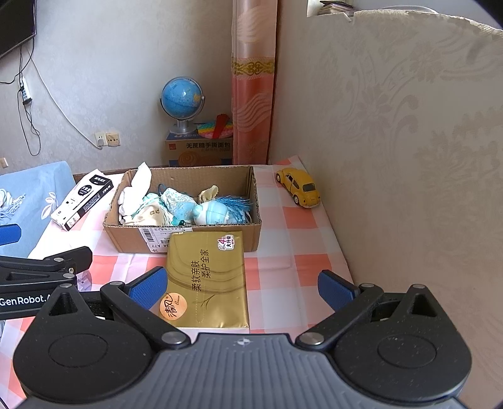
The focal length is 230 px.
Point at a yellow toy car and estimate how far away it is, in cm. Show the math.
Position in the image: (295, 181)
Edges: (290, 194), (311, 177)
Apparent size = √((311 - 290)² + (194 - 177)²) = 27 px
Actual size ≈ 5.1 cm
Distance from the camera = focal length × actual size / apparent size = 230 × 5.1 / 27 = 43.4 cm
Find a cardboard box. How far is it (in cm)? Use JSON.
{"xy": [236, 181], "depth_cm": 41.1}
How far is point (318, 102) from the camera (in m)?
0.423
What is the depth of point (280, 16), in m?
0.577
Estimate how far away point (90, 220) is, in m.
0.392
